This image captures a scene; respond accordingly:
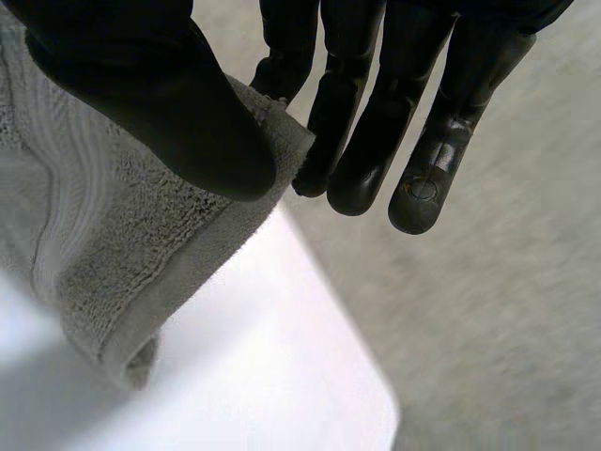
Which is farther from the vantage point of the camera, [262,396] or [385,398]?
[385,398]

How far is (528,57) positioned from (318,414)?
624mm

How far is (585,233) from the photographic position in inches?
22.05

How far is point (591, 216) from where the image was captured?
55.4 centimetres

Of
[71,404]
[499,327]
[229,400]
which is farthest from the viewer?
[499,327]

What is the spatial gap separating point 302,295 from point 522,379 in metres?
0.406

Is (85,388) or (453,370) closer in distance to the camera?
(85,388)

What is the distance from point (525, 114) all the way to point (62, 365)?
2.219ft

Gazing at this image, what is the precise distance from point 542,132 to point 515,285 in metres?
0.247

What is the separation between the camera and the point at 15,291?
31.6 cm

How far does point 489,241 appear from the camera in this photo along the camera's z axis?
0.618m

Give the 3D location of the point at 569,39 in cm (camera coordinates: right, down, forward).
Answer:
(39.5, -26.5, 53.2)

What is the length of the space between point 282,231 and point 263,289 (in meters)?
0.179

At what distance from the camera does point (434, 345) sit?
2.241 ft

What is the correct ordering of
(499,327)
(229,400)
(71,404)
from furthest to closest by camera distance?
(499,327) → (229,400) → (71,404)

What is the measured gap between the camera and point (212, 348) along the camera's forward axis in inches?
17.84

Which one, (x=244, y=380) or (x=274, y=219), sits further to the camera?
(x=274, y=219)

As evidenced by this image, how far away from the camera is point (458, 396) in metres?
0.682

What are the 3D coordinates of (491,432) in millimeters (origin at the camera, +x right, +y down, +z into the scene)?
(354, 383, 667)

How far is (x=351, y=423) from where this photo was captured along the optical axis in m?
0.605

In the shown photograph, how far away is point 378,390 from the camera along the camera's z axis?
728mm

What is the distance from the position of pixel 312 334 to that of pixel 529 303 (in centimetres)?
36.5

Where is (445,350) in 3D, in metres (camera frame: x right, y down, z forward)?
(0.272, 0.236, 0.676)
